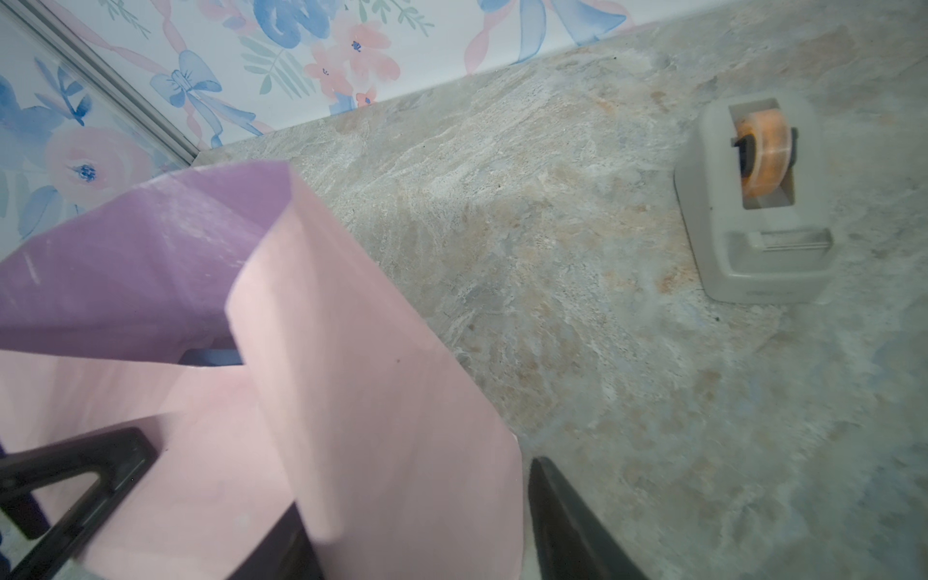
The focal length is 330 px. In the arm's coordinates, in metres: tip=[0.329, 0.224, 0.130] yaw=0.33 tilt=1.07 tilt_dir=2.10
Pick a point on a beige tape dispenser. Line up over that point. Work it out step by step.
Beige tape dispenser: at (752, 210)
Where the gripper would land: (507, 493)
Error right in the picture: about 0.162 m
Error up in the picture: about 0.126 m
Picture right, in the arm's axes = (cos(yaw), sin(yaw)) = (cos(0.33), sin(0.33)) = (0.946, 0.324)
Picture up, in the arm's axes = (-sin(yaw), cos(yaw)) = (-0.324, 0.946)
Move = error right * picture right + error up * picture up = 0.162 * (0.946, 0.324) + 0.126 * (-0.324, 0.946) = (0.112, 0.172) m
Target = tip + move = (0.329, 0.224) + (0.112, 0.172) = (0.441, 0.396) m
Distance to move = sqrt(0.112^2 + 0.172^2) = 0.205 m
Lined up before moving (within 0.02 m)? 0.205 >= 0.02, so no
